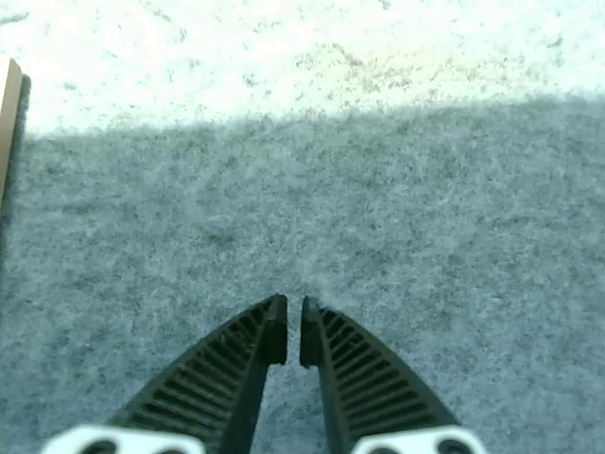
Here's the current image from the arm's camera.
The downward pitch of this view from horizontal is 73°.
